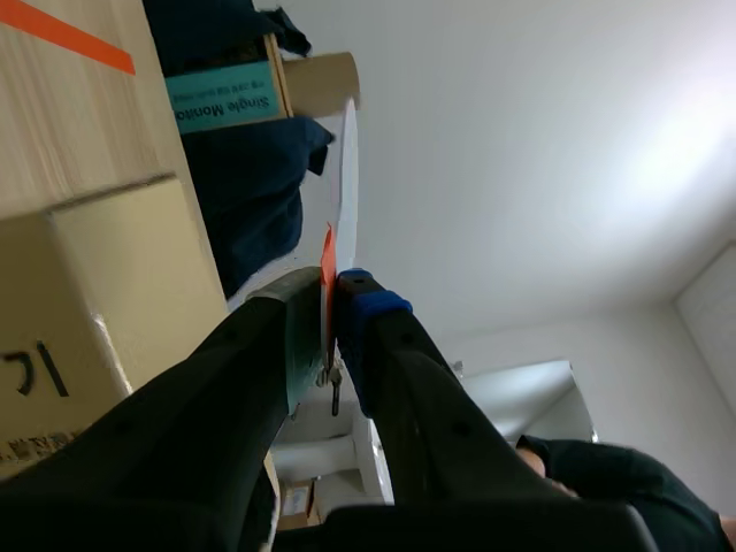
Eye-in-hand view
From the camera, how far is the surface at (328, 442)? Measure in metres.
The surface at (328, 442) sits about 2.291 metres away.

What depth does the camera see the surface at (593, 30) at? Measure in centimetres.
Looks like 104.4 centimetres.

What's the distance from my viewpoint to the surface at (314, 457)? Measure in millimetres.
Somewhere near 2253 millimetres.

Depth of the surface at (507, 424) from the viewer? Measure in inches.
That's 112.8 inches.

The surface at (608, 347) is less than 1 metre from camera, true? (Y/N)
N

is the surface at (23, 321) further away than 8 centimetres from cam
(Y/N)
Y

